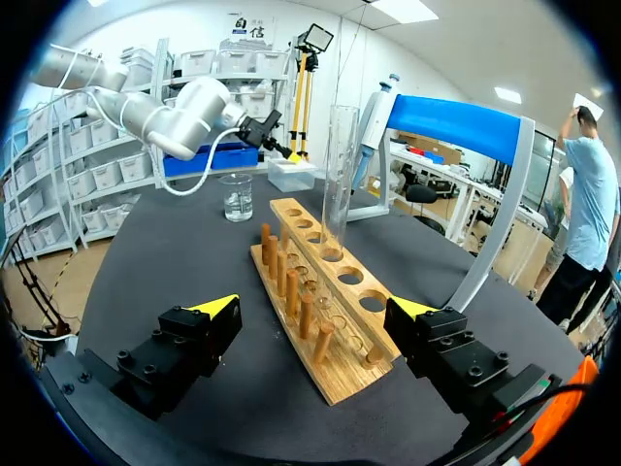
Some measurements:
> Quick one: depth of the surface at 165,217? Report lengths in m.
The camera is 0.378 m from the surface at 165,217.
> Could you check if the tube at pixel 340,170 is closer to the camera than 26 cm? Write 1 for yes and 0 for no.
1
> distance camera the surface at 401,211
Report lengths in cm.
The surface at 401,211 sits about 50.0 cm away.
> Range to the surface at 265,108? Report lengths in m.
Estimated at 1.497 m.
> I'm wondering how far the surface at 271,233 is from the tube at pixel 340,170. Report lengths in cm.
It's about 24.6 cm.
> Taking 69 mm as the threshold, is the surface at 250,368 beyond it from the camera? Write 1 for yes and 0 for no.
1
